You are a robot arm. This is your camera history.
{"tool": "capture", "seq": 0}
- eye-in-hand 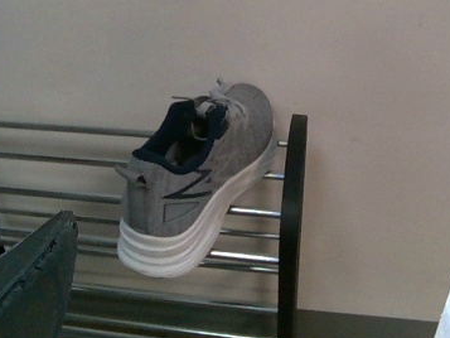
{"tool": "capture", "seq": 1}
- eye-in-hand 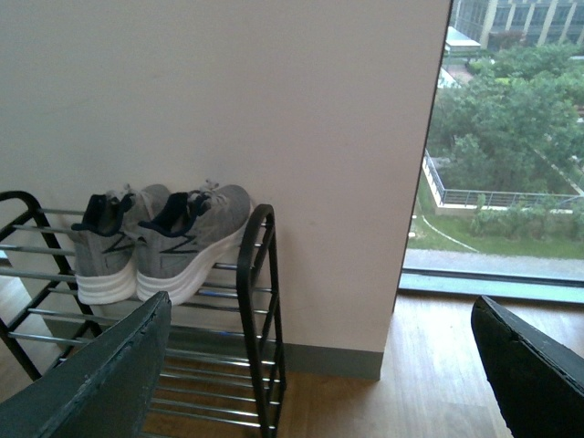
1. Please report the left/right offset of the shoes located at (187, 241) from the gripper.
left by 14.6 centimetres
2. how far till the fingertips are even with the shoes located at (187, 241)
about 32.4 centimetres
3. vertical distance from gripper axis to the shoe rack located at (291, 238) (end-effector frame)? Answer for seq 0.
down by 24.4 centimetres
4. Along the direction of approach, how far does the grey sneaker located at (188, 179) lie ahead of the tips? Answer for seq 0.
about 27.8 centimetres
